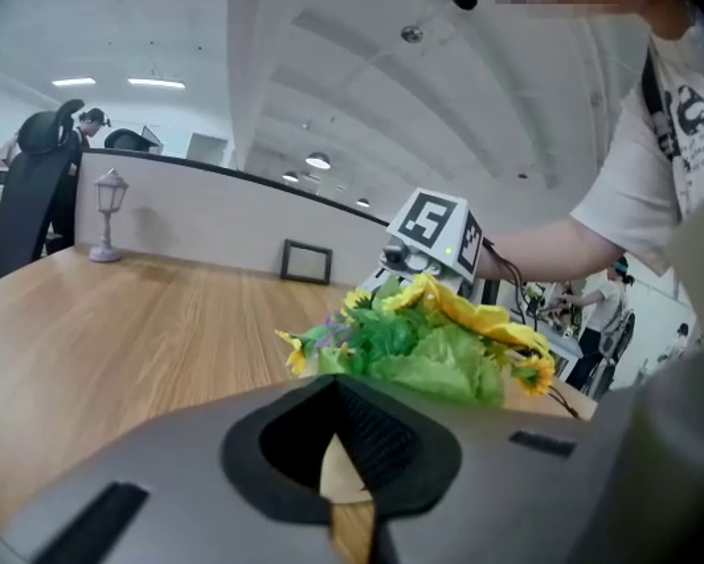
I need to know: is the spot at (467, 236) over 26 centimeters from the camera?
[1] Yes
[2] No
[2] No
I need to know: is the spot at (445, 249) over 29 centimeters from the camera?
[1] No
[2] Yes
[1] No
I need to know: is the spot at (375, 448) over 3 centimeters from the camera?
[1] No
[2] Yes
[2] Yes
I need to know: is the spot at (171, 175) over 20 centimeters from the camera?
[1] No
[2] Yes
[2] Yes
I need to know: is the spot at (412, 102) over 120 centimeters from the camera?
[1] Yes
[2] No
[1] Yes
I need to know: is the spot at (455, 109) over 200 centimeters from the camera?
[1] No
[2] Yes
[2] Yes
